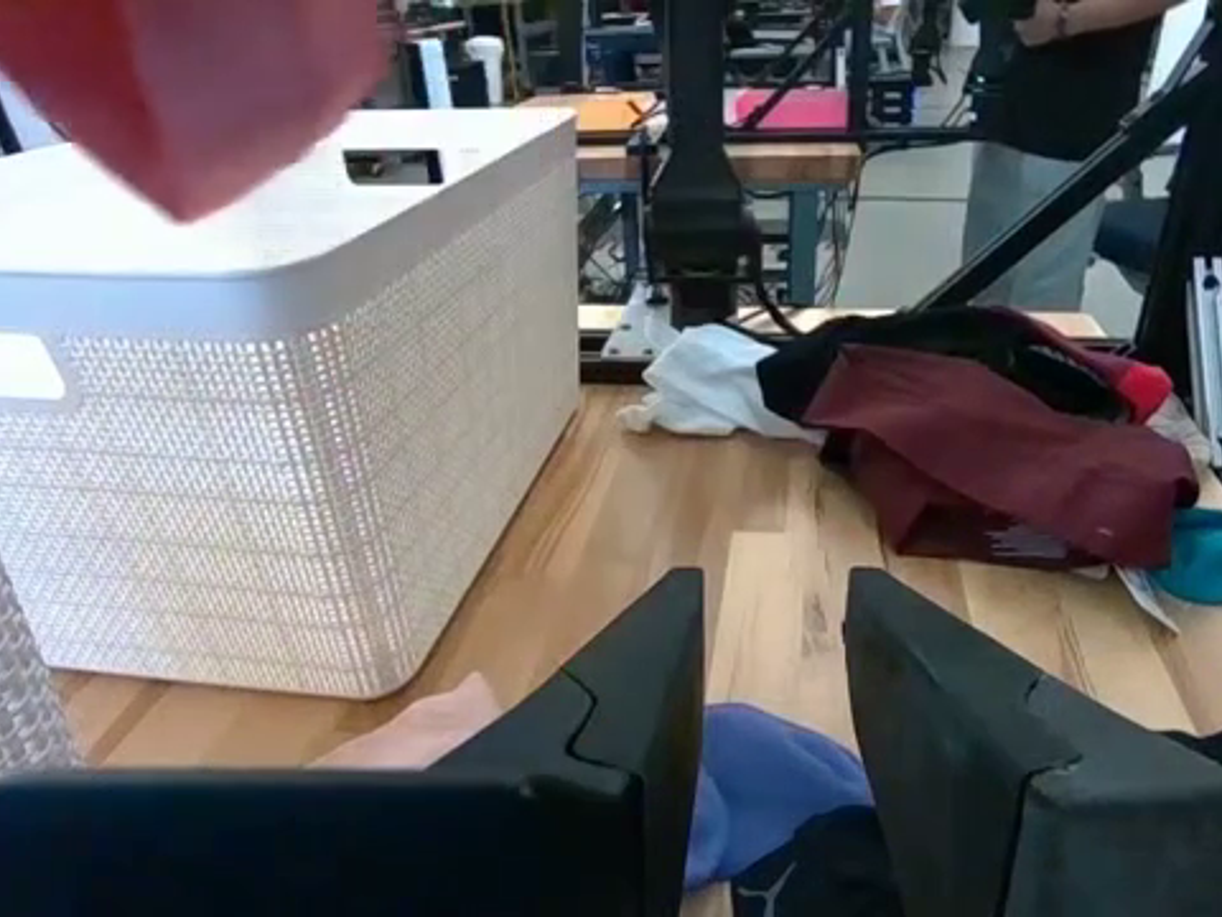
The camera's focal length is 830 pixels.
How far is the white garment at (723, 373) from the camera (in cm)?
64.8
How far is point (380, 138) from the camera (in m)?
0.599
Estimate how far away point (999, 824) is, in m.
0.064
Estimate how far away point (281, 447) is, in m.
0.306
